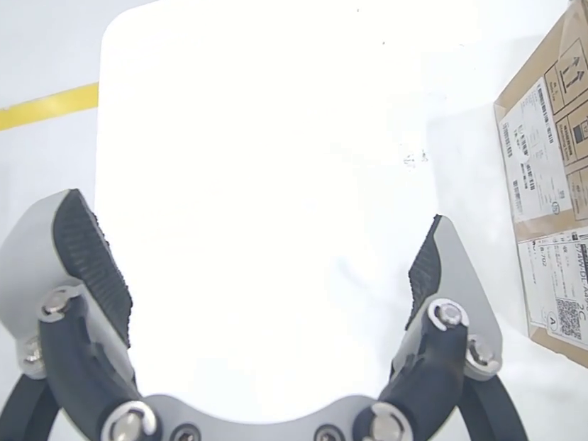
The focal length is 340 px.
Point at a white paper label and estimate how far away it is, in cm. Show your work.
Pixel: (536, 174)
Edge pixels: (520, 99), (543, 215)
Apparent size = √((543 - 520)² + (215 - 99)²) = 118 px
Actual size ≈ 9.9 cm
Distance = focal length · actual size / apparent size = 340 · 9.9 / 118 = 28.5 cm
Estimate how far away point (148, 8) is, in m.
0.49
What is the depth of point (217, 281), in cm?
39.7
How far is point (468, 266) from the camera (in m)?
0.10
